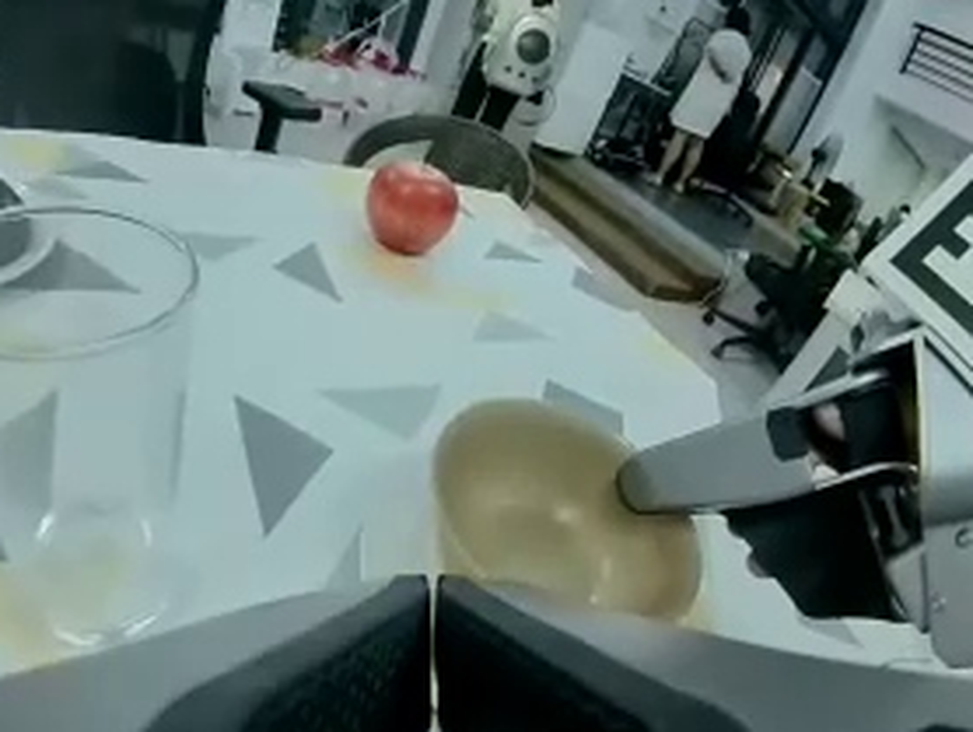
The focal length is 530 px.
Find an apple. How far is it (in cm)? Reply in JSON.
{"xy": [411, 208], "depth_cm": 42.1}
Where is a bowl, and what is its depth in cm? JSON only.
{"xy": [540, 495], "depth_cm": 22.2}
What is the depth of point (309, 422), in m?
0.259
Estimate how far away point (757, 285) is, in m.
2.419
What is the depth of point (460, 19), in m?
3.309
